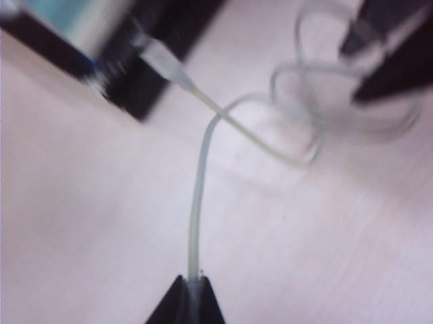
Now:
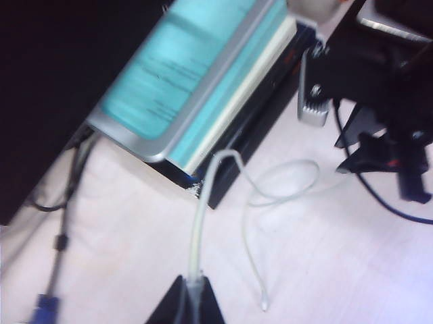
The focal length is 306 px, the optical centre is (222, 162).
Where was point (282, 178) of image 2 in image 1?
[250, 77]
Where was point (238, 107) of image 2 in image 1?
out of view
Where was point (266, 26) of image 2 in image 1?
out of view
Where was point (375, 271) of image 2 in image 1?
[387, 219]
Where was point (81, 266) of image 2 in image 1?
out of view
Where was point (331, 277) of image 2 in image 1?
[318, 229]
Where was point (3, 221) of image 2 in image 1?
out of view
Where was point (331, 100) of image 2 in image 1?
moved
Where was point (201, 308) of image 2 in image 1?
on the gripper
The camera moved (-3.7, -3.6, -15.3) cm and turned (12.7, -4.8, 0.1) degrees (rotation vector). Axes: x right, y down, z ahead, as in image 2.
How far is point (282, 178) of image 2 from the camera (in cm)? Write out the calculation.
Same point in image 1: (250, 77)
Lens distortion: small
Corrected for the turn = (250, 77) rotated by (-12.7, 4.8, -0.1) degrees = (275, 146)
Parallax in y = 146 - 178 = -32 px
Pixels from centre = 146 - 162 = -16 px
Depth = (focal length × move down - pixels from centre × move ahead) / parallax = (306 × (-3.6) - (-16) × (-15.3)) / (-32) = (-1101.6 - 244.8) / (-32) = -1346.4 / (-32) = 42.1 cm
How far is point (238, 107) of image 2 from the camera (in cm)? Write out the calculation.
Same point in image 1: out of view, so can't triangulate
Depth ≈ 40.4 cm
